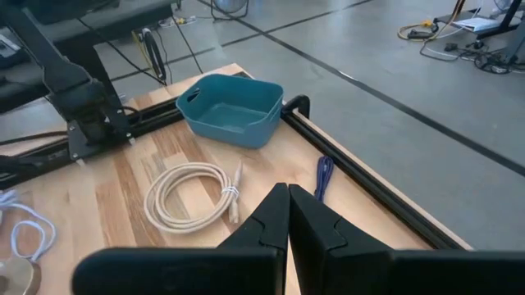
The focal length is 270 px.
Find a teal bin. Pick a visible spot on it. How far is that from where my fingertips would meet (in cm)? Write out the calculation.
Where the fingertips would meet: pixel (288, 193), depth ≈ 10.9 cm
Teal bin: pixel (230, 111), depth ≈ 62.7 cm
Ahead = object depth - fingertip depth = 62.7 - 10.9 = 51.8 cm
Right of the fingertips ≈ -8.8 cm
Down from the fingertips ≈ -10.7 cm
Straight-line distance = √(ahead² + right² + down²) = √(51.8² + (-8.8)² + (-10.7)²) = 53.6 cm
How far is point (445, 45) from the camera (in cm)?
279.8
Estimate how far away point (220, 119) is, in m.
0.610
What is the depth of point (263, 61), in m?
2.814
